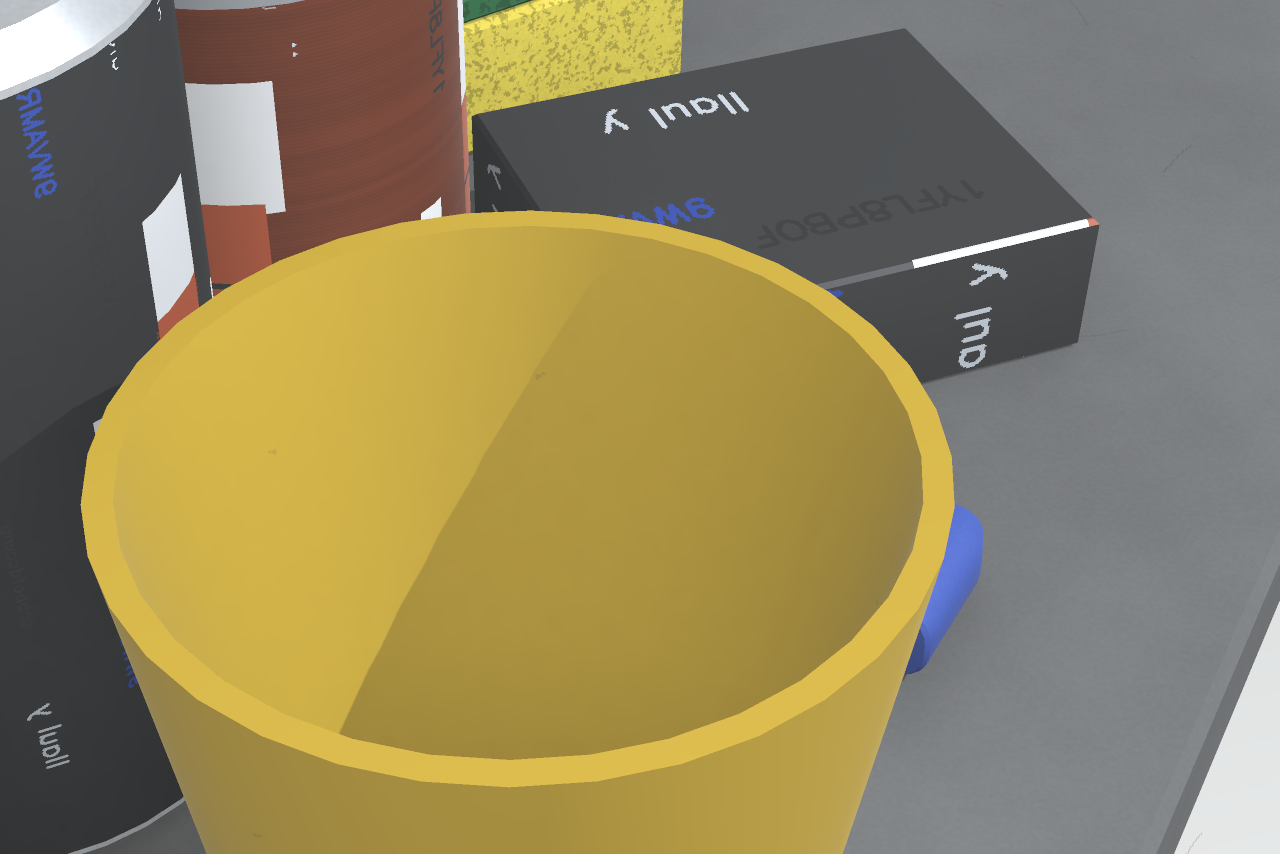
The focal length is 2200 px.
Q1. How far does the camera sit from the box at 825,189? Reply in plain English.
A1. About 37.3 centimeters.

Q2. Report the point-to-point distance between the surface at 544,614 and the box at 825,189. Reply in plain English.
A2. It comes to 12.6 centimeters.

Q3. which one is more distant the surface at 544,614 or the surface at 709,89
Reply in plain English.
A3. The surface at 709,89 is further away.

Q4. distance camera the surface at 422,18
Reply in plain English.
A4. I'd say 32.1 centimeters.

Q5. From the viewpoint of this shot, is the surface at 281,703 under 20 centimeters away?
A5. No

Q6. The surface at 13,100 — depth? Reply in plain English.
A6. It's roughly 22.2 centimeters from the lens.

